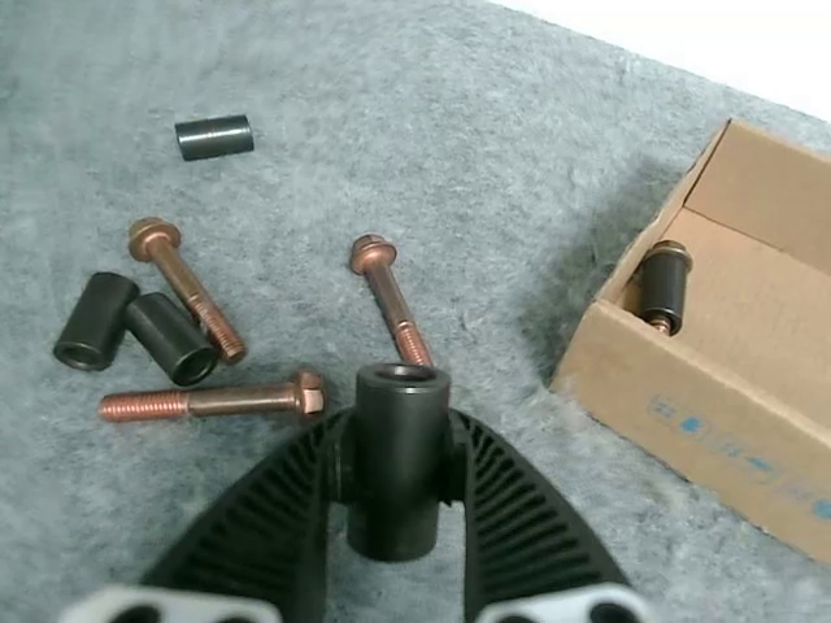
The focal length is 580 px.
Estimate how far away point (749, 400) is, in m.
0.17
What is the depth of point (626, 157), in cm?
32.8
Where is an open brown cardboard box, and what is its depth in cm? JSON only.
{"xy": [700, 391], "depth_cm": 17.5}
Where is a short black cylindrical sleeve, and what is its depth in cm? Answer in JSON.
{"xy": [390, 506], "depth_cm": 11.9}
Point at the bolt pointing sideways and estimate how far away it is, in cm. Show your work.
Pixel: (214, 401)
Opposite edges: (102, 399), (323, 392)
Apparent span = √((323 - 102)² + (399 - 392)²) = 221 px
Real span ≈ 7.1 cm
Depth = focal length · real span / apparent span = 580 · 7.1 / 221 = 18.6 cm
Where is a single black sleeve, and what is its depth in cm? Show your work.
Pixel: (214, 135)
Opposite edges: (178, 143), (253, 131)
Apparent span = √((253 - 178)² + (143 - 131)²) = 76 px
Real span ≈ 3.4 cm
Depth = focal length · real span / apparent span = 580 · 3.4 / 76 = 25.9 cm
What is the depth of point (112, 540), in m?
0.17
